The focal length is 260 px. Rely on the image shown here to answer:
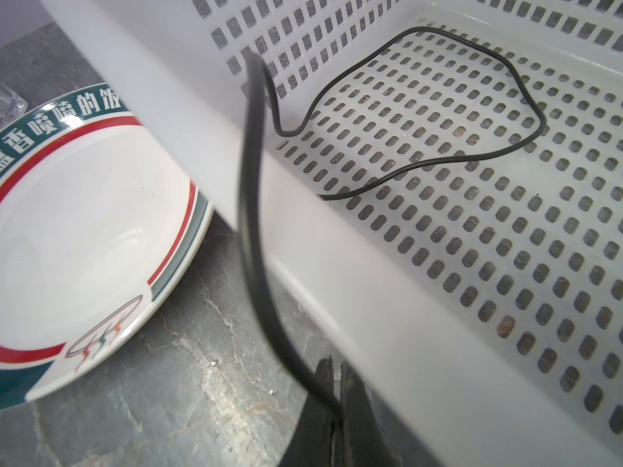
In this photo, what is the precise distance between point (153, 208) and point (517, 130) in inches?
9.27

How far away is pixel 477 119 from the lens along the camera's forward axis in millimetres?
158

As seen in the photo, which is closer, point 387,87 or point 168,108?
point 168,108

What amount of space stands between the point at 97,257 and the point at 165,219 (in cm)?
4.6

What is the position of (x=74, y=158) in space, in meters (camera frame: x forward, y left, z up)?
(0.210, 0.174, 0.053)

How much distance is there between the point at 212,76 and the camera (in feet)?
0.483

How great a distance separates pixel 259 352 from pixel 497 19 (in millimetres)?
267

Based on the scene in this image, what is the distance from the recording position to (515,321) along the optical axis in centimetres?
11.5

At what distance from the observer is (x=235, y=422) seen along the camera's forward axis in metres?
0.129

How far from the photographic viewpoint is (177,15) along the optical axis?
0.416 feet

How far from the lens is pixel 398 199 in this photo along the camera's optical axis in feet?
0.488

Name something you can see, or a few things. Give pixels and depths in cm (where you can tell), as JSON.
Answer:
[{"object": "black cable", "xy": [245, 211]}, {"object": "plate", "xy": [78, 242], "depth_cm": 18.2}]

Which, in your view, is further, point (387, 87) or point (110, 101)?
point (110, 101)

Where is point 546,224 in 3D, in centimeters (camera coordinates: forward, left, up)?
(12.7, -12.4, 0.4)

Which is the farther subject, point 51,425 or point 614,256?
point 51,425

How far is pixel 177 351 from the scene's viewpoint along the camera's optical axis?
5.81 inches

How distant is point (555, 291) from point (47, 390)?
23.4 cm

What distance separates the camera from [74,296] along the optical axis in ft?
0.546
